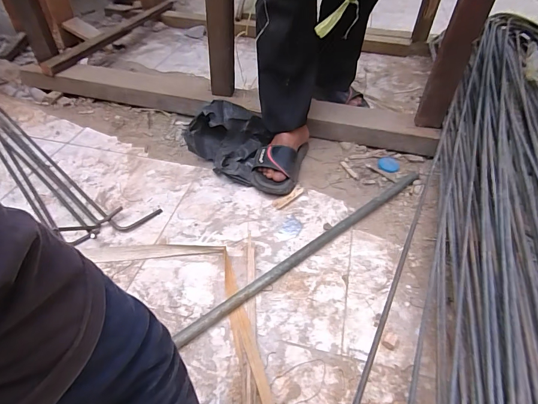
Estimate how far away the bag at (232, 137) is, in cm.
88.3
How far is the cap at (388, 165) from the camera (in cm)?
93.0
